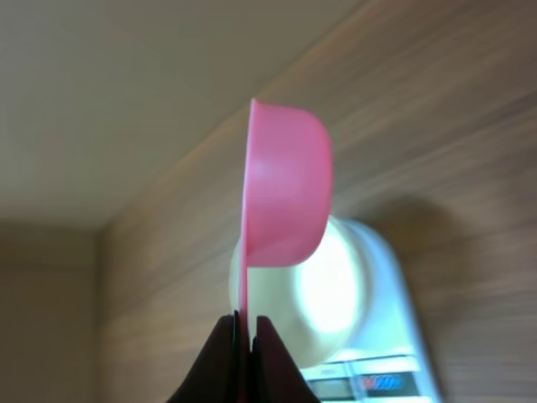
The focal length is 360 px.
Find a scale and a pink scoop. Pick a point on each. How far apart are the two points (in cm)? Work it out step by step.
Scale: at (379, 371), depth ~ 36.9 cm
Pink scoop: at (288, 162), depth ~ 10.1 cm
Offset across the image ~ 22.3 cm
Depth offset = 36.9 - 10.1 = 26.8 cm
Total distance = sqrt(offset across the image**2 + depth offset**2) = sqrt(22.3**2 + 26.8**2) = 34.9 cm
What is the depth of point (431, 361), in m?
0.353
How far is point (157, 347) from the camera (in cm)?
73.7
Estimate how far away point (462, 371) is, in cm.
33.3
